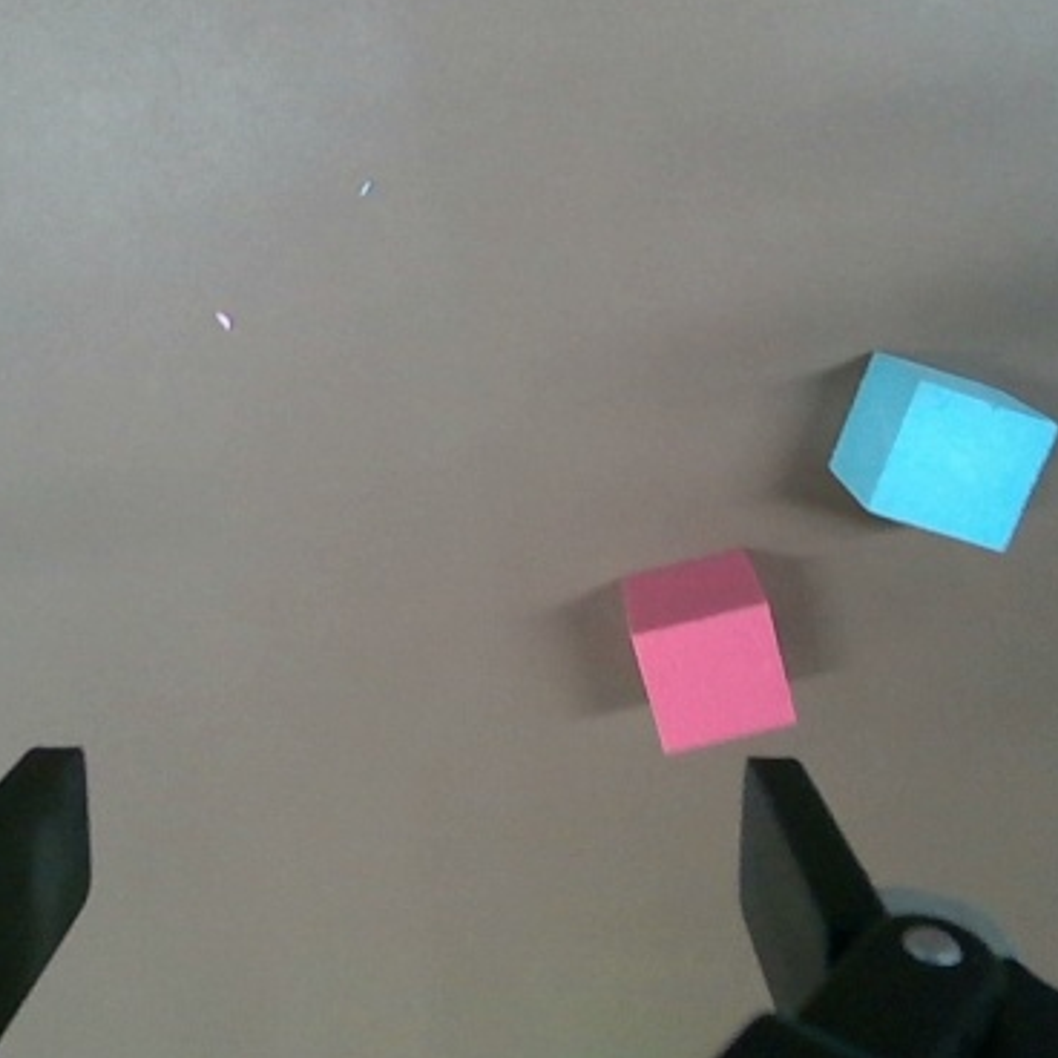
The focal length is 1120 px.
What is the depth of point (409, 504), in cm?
53.0
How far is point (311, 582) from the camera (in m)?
0.542
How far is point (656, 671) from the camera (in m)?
0.485
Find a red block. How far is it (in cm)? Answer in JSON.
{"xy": [711, 651], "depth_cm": 48.1}
